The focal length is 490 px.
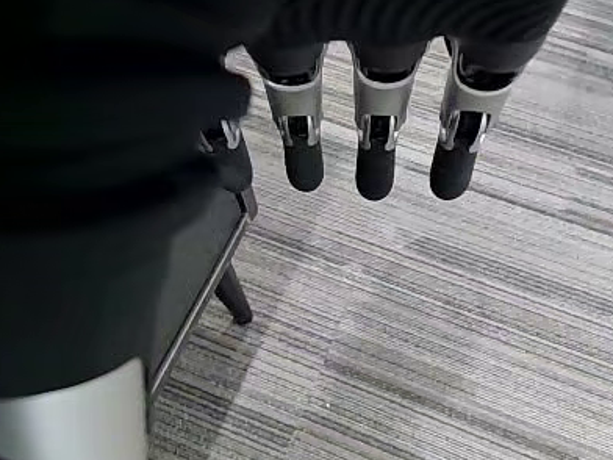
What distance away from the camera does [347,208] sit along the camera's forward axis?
0.735 m

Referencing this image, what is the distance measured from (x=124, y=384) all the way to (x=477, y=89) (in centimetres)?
9.2

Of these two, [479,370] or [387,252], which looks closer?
[479,370]

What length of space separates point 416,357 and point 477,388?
0.278ft

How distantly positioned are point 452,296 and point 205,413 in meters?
0.357

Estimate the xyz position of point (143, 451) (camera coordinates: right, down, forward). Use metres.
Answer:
(-0.033, 0.044, 0.097)

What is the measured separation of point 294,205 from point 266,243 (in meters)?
0.074

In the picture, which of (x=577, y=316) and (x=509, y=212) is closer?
(x=577, y=316)

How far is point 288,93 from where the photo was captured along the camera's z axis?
13.8 cm

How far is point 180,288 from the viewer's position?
1.634ft

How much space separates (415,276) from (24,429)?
24.96 inches

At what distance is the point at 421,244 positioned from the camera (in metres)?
0.699

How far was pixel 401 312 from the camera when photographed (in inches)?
25.44

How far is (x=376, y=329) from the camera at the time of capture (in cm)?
63.5

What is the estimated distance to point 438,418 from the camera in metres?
0.571

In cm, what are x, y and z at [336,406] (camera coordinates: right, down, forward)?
(3.7, 21.7, 58.5)

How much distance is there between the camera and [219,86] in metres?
0.067

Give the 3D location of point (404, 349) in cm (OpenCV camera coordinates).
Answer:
(12.7, 15.5, 61.9)

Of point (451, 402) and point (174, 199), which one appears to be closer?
point (174, 199)

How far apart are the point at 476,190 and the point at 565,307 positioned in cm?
21.5

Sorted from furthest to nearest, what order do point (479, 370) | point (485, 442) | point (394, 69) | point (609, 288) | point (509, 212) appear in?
point (509, 212)
point (609, 288)
point (479, 370)
point (485, 442)
point (394, 69)

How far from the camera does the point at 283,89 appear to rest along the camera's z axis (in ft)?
0.448

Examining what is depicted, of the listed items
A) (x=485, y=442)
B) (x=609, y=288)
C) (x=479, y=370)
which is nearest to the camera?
(x=485, y=442)
